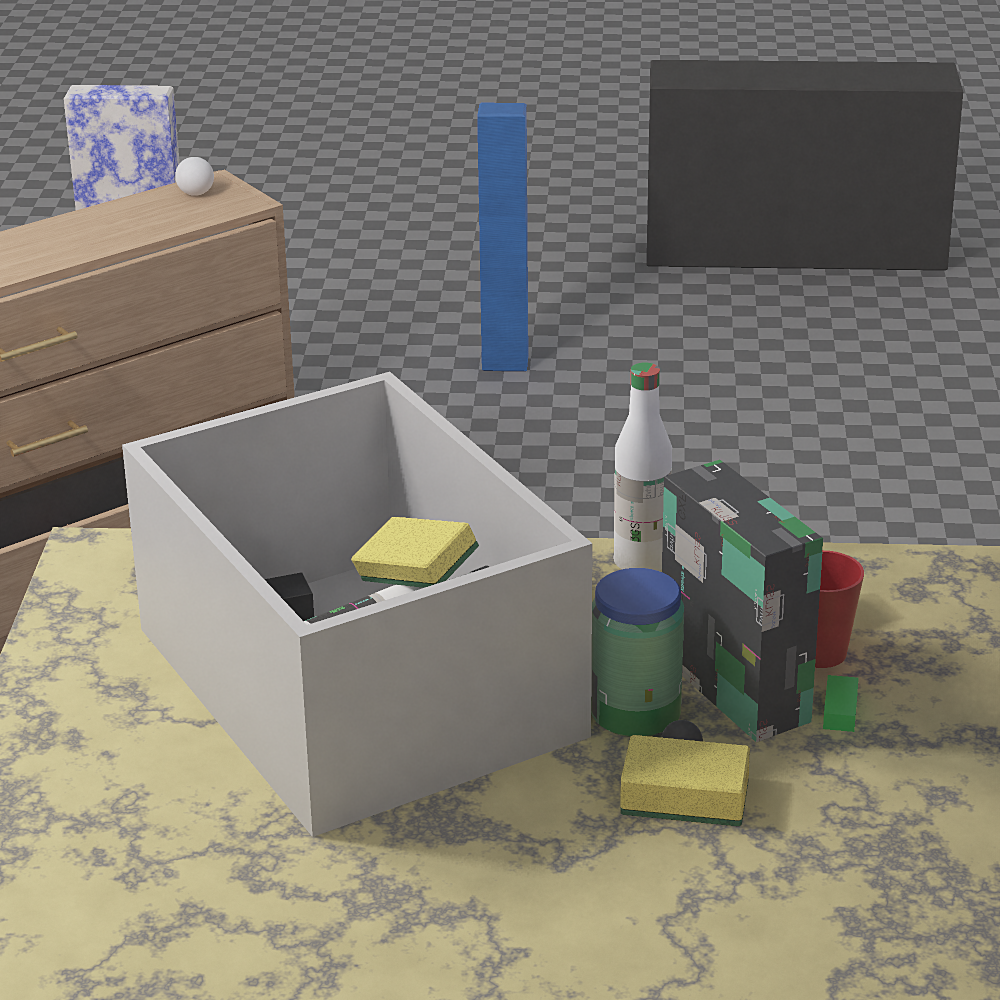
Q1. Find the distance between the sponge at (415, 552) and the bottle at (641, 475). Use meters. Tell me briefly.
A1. The sponge at (415, 552) and the bottle at (641, 475) are 0.34 metres apart.

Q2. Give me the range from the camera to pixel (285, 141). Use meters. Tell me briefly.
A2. Measured from the camera, pixel (285, 141) is 5.81 metres away.

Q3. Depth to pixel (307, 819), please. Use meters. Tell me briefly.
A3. Pixel (307, 819) sits 2.26 metres from the camera.

